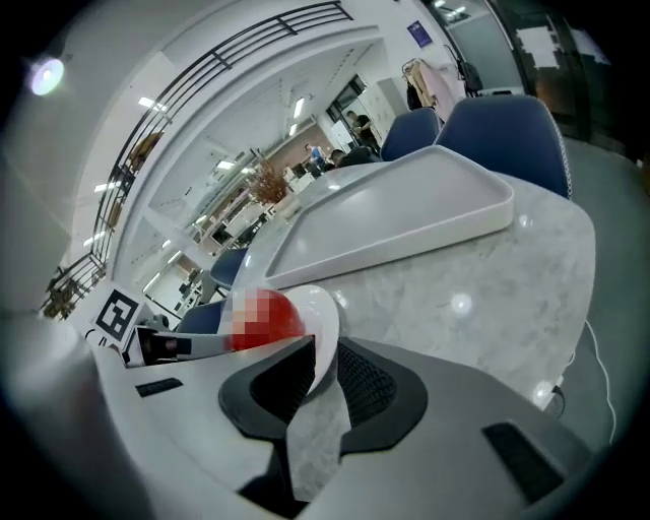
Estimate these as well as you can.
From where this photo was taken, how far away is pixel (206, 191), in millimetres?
1987
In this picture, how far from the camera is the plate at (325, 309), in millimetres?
176
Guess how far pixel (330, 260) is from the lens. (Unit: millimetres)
195
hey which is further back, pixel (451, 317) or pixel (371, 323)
pixel (371, 323)
